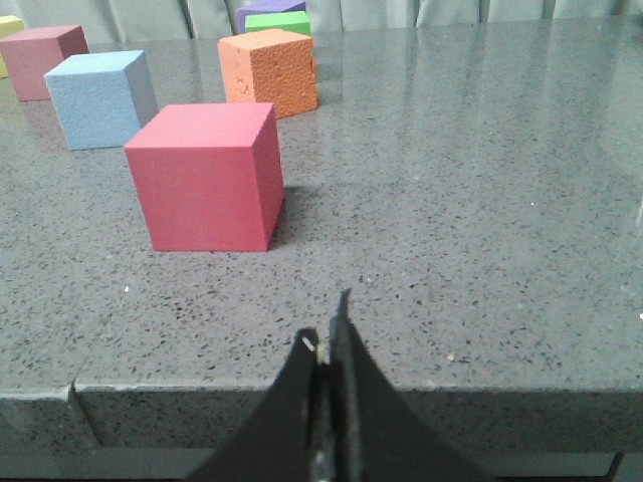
How do I get my jaws over to the block seen at (204,160)? Need all three directions. Travel 5.8cm to the left, 2.0cm up and 13.2cm forward.
